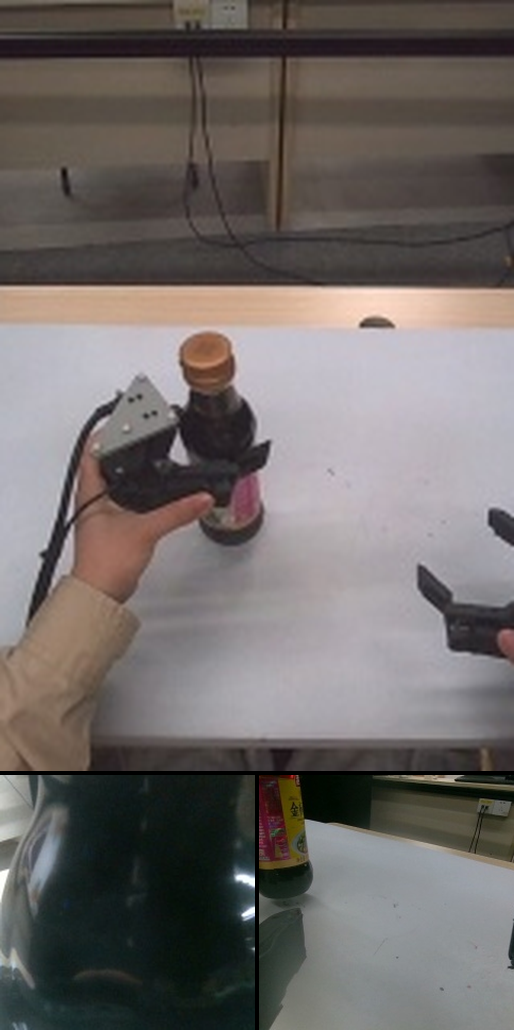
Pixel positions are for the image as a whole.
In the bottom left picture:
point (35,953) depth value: 66 mm
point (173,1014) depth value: 62 mm
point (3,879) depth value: 472 mm
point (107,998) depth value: 63 mm
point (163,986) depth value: 61 mm
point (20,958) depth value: 69 mm
